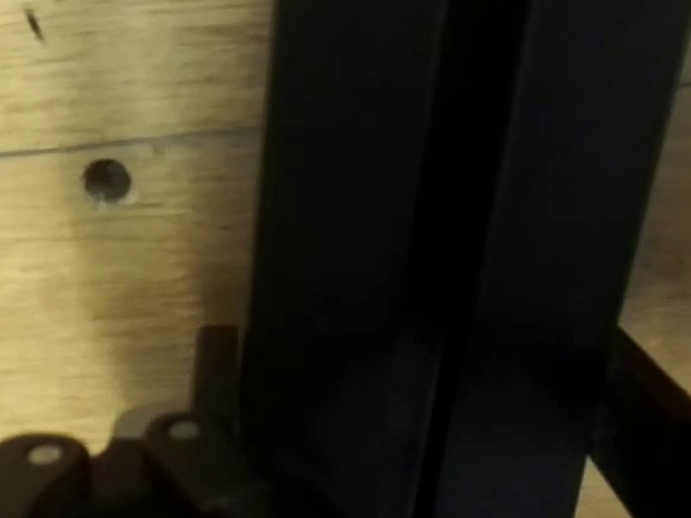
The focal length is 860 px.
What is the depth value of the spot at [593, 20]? about 5.1 in
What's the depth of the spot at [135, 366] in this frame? about 7.5 in
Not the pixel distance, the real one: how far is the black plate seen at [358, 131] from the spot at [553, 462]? about 2.6 in
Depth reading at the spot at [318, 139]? about 5.2 in
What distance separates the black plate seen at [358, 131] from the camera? about 5.1 in
